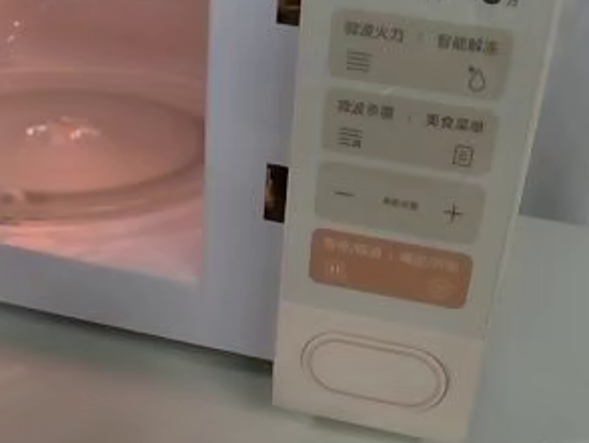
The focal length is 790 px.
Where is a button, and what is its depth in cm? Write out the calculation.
Location: (377, 371)
Edges: (303, 356), (447, 384)
Size in the image = sqrt((447 - 303)**2 + (384 - 356)**2) = 147 px
True size ~ 5.7 cm
Depth = focal length * true size / size in the image = 790 * 5.7 / 147 = 30.6 cm
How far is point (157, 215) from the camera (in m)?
0.401
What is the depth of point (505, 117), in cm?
25.8
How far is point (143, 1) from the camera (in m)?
0.603
